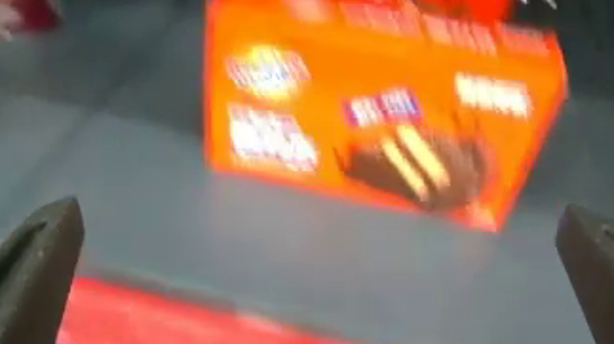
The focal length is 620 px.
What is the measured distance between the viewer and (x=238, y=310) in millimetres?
305

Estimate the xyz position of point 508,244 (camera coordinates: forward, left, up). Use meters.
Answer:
(0.365, -0.117, -0.042)

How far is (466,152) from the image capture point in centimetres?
34.5

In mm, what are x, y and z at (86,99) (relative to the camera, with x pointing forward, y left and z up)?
(420, 149, 49)

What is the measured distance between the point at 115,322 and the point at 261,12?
0.565 feet

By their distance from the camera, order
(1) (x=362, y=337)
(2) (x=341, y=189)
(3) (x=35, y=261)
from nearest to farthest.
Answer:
1. (3) (x=35, y=261)
2. (1) (x=362, y=337)
3. (2) (x=341, y=189)

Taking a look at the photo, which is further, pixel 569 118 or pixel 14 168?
pixel 569 118

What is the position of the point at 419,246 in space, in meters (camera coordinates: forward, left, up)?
(0.354, -0.063, -0.042)

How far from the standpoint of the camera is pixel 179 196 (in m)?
0.358

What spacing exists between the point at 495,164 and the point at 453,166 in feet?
0.073

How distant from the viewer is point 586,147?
1.498 feet

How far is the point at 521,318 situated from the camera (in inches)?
12.69

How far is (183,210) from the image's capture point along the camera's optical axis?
35.0 cm

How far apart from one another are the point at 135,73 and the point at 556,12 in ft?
1.020

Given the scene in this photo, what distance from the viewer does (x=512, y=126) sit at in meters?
0.332

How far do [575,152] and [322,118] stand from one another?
8.19 inches

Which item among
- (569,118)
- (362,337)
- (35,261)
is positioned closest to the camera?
(35,261)

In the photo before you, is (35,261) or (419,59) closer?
(35,261)

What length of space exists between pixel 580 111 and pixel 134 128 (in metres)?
0.334

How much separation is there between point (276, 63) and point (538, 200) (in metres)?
0.193

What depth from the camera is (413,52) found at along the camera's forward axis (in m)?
0.314

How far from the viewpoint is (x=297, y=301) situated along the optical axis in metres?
0.311

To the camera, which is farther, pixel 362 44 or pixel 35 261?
pixel 362 44
